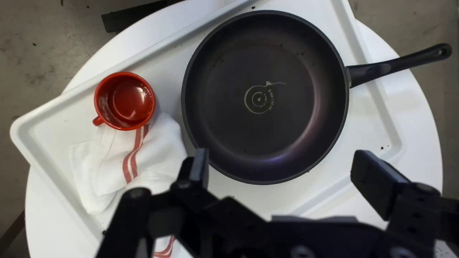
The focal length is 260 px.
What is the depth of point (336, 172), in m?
0.586
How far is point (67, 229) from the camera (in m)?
0.510
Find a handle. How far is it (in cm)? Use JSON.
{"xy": [364, 72], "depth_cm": 49.3}
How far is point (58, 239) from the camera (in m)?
0.511
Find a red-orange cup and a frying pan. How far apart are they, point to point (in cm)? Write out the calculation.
Red-orange cup: at (124, 94), depth ≈ 47.0 cm
Frying pan: at (268, 81), depth ≈ 51.8 cm
Difference across the image ≈ 26.5 cm
Depth difference = 51.8 - 47.0 = 4.8 cm
Distance = sqrt(difference across the image^2 + depth difference^2) = sqrt(26.5^2 + 4.8^2) = 26.9 cm
